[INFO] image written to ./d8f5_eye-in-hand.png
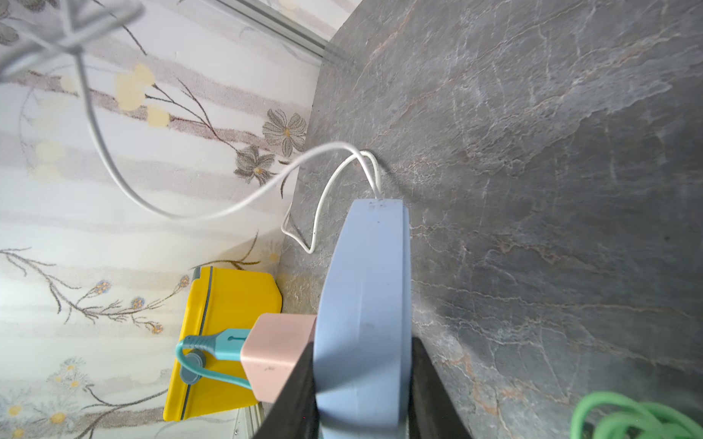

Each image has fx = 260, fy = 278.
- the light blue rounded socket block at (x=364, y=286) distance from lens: 80 millimetres.
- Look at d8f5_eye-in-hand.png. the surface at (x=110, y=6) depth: 461 millimetres.
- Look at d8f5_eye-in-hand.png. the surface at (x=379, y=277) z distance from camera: 81 millimetres.
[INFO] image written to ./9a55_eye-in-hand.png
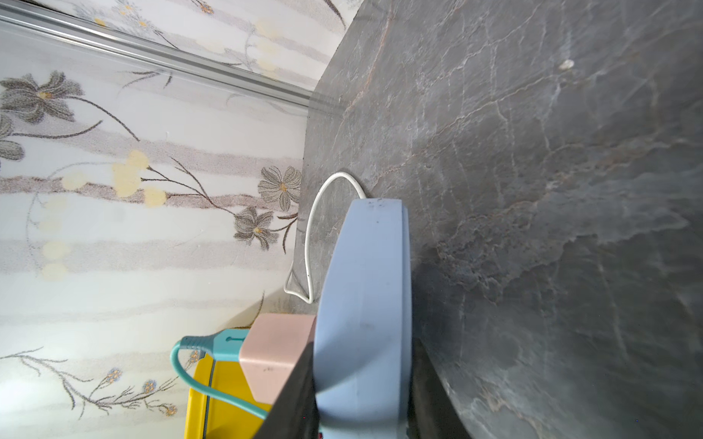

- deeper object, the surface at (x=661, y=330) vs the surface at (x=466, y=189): The surface at (x=466, y=189).
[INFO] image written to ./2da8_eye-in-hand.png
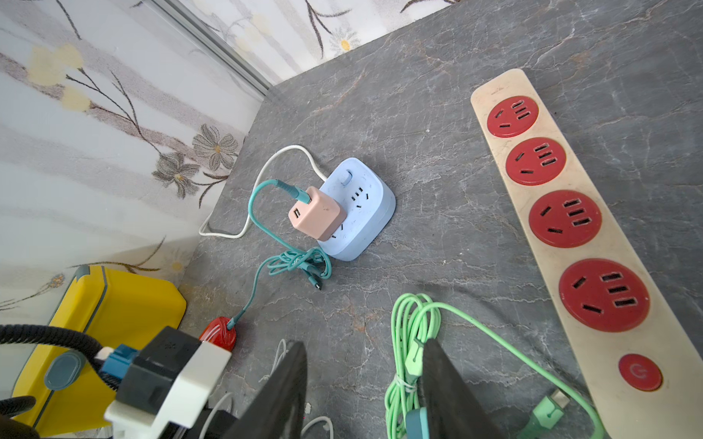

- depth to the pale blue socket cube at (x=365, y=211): 269 millimetres.
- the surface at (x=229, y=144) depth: 695 millimetres.
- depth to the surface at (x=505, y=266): 198 millimetres.
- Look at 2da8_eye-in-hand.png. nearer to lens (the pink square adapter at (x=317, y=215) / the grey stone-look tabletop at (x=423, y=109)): The pink square adapter.
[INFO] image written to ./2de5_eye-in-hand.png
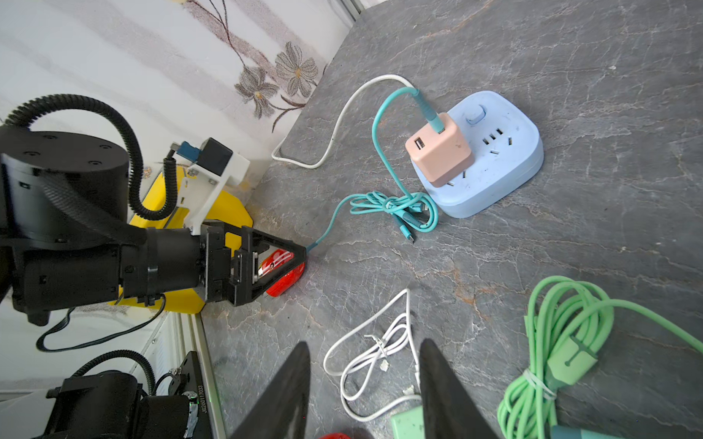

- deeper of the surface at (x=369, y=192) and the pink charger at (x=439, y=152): The surface at (x=369, y=192).
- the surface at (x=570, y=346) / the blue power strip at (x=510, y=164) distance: 119 millimetres.
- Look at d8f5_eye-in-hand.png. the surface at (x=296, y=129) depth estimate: 633 millimetres.
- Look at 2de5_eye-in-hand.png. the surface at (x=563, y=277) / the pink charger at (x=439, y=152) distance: 112 millimetres.
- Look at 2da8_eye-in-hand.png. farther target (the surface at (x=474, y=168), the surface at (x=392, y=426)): The surface at (x=474, y=168).
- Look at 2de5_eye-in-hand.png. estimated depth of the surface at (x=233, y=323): 429 millimetres.
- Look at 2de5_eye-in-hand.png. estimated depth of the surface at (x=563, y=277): 159 millimetres.
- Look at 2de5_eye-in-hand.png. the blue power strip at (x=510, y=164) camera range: 196 millimetres.
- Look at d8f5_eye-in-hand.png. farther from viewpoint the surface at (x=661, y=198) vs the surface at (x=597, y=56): The surface at (x=597, y=56).
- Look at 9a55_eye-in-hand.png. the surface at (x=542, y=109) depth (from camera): 100 millimetres.
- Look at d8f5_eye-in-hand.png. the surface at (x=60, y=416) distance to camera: 507 millimetres.
